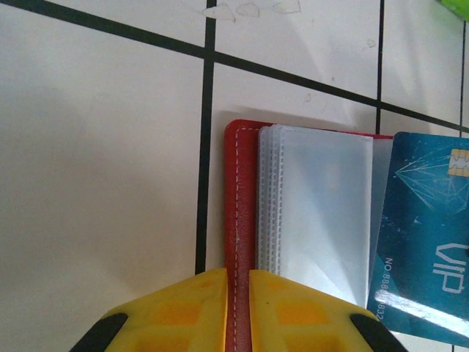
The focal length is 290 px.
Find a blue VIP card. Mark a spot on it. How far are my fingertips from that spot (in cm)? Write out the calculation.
Where the fingertips would meet: pixel (237, 283), depth ~ 9.4 cm
Blue VIP card: pixel (421, 241), depth ~ 12.2 cm
Forward = object depth - fingertip depth = 12.2 - 9.4 = 2.8 cm
Right of the fingertips ~ 7.9 cm
Down from the fingertips ~ -0.7 cm
Distance = sqrt(forward**2 + right**2 + down**2) = sqrt(2.8**2 + 7.9**2 + (-0.7)**2) = 8.4 cm
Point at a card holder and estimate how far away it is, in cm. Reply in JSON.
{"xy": [239, 183], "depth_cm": 9.8}
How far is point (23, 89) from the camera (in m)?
0.072
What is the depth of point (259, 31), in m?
0.110
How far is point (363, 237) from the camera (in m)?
0.124
